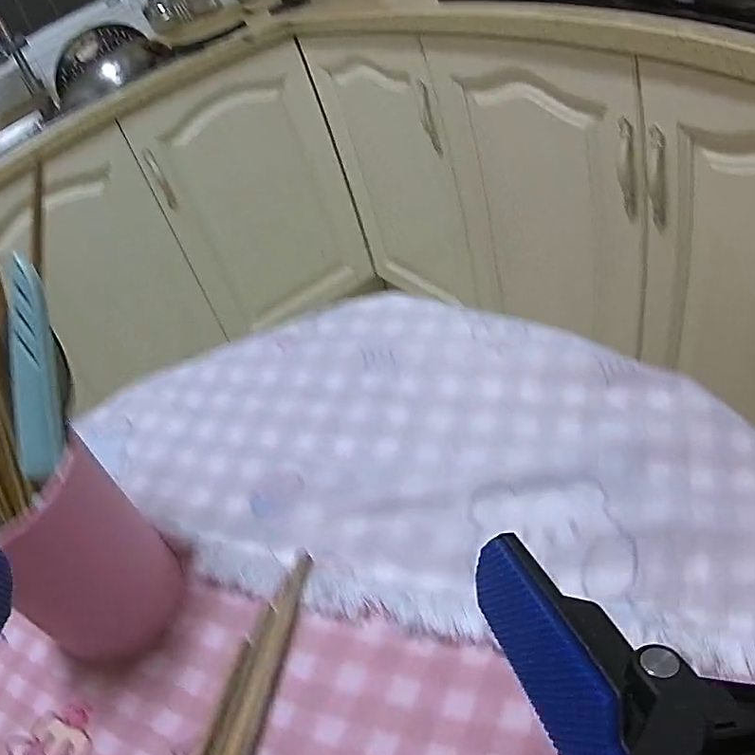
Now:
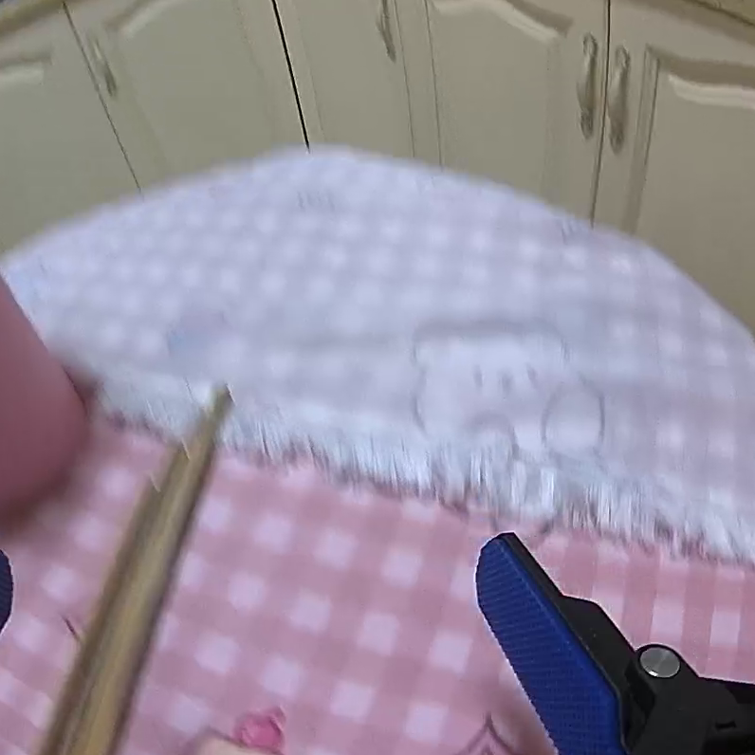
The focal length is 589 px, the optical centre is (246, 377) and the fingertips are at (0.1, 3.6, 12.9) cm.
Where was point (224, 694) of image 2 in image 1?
out of view
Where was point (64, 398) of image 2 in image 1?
[163, 563]
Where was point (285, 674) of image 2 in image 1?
out of view
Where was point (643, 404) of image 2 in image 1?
[673, 543]
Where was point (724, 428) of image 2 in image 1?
[747, 555]
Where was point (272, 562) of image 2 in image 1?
[350, 705]
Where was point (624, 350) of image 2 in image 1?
[658, 492]
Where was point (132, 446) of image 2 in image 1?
[226, 605]
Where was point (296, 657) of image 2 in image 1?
out of view
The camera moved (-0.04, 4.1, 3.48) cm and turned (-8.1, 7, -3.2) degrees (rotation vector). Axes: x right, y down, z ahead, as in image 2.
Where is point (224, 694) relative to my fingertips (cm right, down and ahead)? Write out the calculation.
In image 1: out of view, so can't triangulate
Depth ≈ 17.3 cm
Right of the camera ≈ -0.7 cm
Down from the camera ≈ 10.5 cm
Offset = (right, down, depth) − fingertips = (-0.7, 10.5, 17.3) − (0.1, 3.6, 12.9) = (-0.8, 6.9, 4.4) cm
If I closed now, would that point be between the fingertips? no
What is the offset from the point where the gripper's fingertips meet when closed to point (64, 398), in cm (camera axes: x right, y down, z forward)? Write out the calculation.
In image 1: (163, 563)
Lens distortion: too large to triangulate
Depth ≈ 24.7 cm
Right of the camera ≈ -7.9 cm
Down from the camera ≈ 0.9 cm
Offset = (right, down, depth) − fingertips = (-7.9, 0.9, 24.7) − (0.1, 3.6, 12.9) = (-8.0, -2.7, 11.8) cm
If I closed now, would that point be between the fingertips? no
